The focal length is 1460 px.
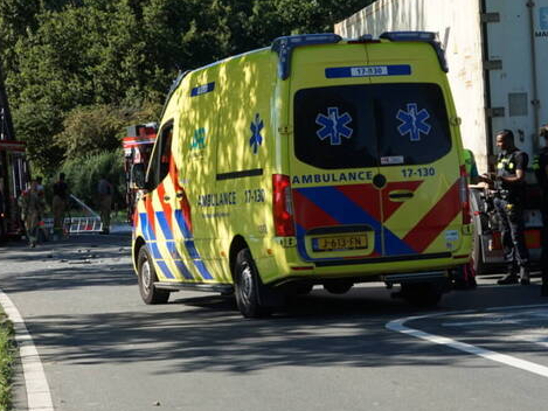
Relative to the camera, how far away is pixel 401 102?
1423 centimetres

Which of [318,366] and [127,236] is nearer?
[318,366]

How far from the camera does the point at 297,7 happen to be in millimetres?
71436

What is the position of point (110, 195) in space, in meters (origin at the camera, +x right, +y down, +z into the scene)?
(-4.93, -0.30, 44.05)

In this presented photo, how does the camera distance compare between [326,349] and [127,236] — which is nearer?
[326,349]

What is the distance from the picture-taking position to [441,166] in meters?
14.3

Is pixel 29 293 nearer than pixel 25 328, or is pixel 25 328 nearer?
pixel 25 328

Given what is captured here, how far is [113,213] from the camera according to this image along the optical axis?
187 feet

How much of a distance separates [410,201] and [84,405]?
222 inches

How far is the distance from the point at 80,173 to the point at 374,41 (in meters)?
43.0

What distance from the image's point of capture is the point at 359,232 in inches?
551

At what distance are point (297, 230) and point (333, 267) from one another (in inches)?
19.9

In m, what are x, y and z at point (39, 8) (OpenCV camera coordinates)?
(-10.74, -9.00, 66.62)

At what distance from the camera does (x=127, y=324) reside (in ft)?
49.4

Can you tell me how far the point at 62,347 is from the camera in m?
12.9

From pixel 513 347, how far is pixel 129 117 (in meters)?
47.3

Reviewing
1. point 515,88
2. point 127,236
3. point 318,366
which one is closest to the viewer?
point 318,366

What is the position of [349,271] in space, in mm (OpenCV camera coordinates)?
(723, 628, 13964)

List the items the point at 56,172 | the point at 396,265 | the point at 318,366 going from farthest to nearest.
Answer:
the point at 56,172
the point at 396,265
the point at 318,366

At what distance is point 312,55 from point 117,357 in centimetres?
379

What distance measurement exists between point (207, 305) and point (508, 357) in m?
7.17

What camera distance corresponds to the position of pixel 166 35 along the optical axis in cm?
6253

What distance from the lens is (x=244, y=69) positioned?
14.6m
